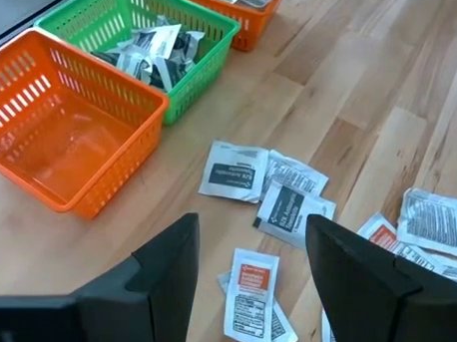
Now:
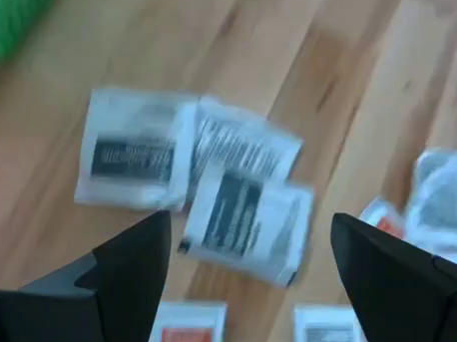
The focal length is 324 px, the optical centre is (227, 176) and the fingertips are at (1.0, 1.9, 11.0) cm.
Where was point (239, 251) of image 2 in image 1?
[289, 228]
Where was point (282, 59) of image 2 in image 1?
[318, 135]
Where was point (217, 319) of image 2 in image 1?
[273, 265]
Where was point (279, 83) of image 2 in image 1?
[316, 147]
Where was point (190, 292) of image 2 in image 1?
[259, 248]
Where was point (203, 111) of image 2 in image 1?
[271, 156]
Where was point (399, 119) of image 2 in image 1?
[393, 171]
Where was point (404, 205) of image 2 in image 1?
[396, 220]
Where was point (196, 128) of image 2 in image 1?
[267, 164]
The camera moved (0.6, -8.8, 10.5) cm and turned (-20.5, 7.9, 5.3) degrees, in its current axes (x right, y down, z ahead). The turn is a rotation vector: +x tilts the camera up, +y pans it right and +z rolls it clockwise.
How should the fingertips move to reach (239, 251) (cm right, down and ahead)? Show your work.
In image 1: (289, 228)
Lens distortion: small
With the camera's turn undone = (289, 228) rotated by (20.5, -7.9, -5.3) degrees = (243, 107)
Parallax in y = 107 - 251 = -144 px
Pixels from centre = 107 - 176 = -69 px
Depth = (focal length · move down - pixels from centre · move ahead) / parallax = (324 · (-8.8) - (-69) · 10.5) / (-144) = (-2851.2 - (-724.5)) / (-144) = -2126.7 / (-144) = 14.8 cm
Right of the camera = (x - centre x) · depth / focal length = (239 - 227) · 14.8 / 324 = 0.5 cm
Down from the camera = (y - centre y) · depth / focal length = (251 - 176) · 14.8 / 324 = 3.4 cm
From the fingertips = (right, down, depth) - fingertips = (0.5, 3.4, 14.8) - (1.0, 1.9, 11.0) = (-0.5, 1.5, 3.8) cm
Between the fingers? no
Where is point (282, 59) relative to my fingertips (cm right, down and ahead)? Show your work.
In image 1: (318, 135)
Lens distortion: small
With the camera's turn undone = (318, 135) rotated by (20.5, -7.9, -5.3) degrees = (269, 2)
Parallax in y = 2 - 59 = -57 px
Pixels from centre = 2 - 176 = -174 px
Depth = (focal length · move down - pixels from centre · move ahead) / parallax = (324 · (-8.8) - (-174) · 10.5) / (-57) = (-2851.2 - (-1827)) / (-57) = -1024.2 / (-57) = 18.0 cm
Right of the camera = (x - centre x) · depth / focal length = (282 - 227) · 18.0 / 324 = 3.1 cm
Down from the camera = (y - centre y) · depth / focal length = (59 - 176) · 18.0 / 324 = -6.5 cm
From the fingertips = (right, down, depth) - fingertips = (3.1, -6.5, 18.0) - (1.0, 1.9, 11.0) = (2.1, -8.4, 7.0) cm
Between the fingers? no
